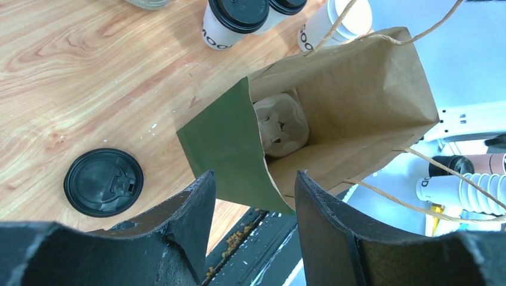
Input: How far do the fingertips need to slide left or right to match up with the green paper bag @ (357, 84)? Answer in a sentence.
Output: The horizontal offset in the image from the tool tip to the green paper bag @ (357, 84) is 0.134 m to the right.
Input: Looking at this photo, what's the depth of the round black lid @ (104, 178)? Answer in a sentence.
Output: In this image, the depth of the round black lid @ (104, 178) is roughly 0.349 m.
Input: Which way is the round black lid @ (104, 178), left or right of the gripper jaws? Answer in a sentence.
Output: The side of the gripper that the round black lid @ (104, 178) is on is the left.
Input: What's the forward offset of the green paper bag @ (357, 84) from the fingertips along the tool axis? Answer in a sentence.
Output: Depth-wise, along the approach, the green paper bag @ (357, 84) lies in front of the fingers by 0.198 m.
